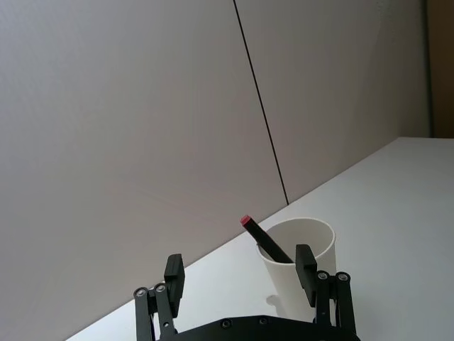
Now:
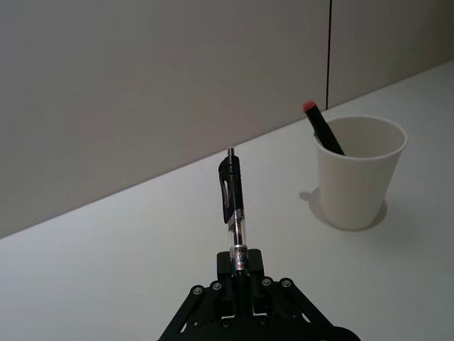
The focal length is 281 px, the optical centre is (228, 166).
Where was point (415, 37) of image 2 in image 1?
[348, 132]
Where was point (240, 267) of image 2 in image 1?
out of view
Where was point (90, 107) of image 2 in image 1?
[62, 246]
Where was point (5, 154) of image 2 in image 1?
out of view
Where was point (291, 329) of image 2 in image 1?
on the gripper
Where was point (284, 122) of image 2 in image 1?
hidden
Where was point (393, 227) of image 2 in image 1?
[355, 320]
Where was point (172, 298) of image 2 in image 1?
out of view
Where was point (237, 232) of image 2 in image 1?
out of view
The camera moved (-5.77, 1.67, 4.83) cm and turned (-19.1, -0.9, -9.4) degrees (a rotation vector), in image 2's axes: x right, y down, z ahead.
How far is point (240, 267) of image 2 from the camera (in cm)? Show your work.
In image 1: out of view, so can't triangulate
Depth by eye ≈ 16.2 cm
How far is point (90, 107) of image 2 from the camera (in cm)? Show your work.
In image 1: (62, 246)
Lens distortion: small
Without the rotation = (62, 246) rotated by (19.1, 0.9, 9.4) degrees = (68, 124)
Shift in x = 68 - 90 = -22 px
Pixels from centre = 68 - 228 = -160 px
Depth = (focal length × move right - pixels from centre × move ahead) / shift = (281 × (-5.77) - (-160) × 4.83) / (-22) = (-1621.37 - (-772.8)) / (-22) = -848.57 / (-22) = 38.6 cm
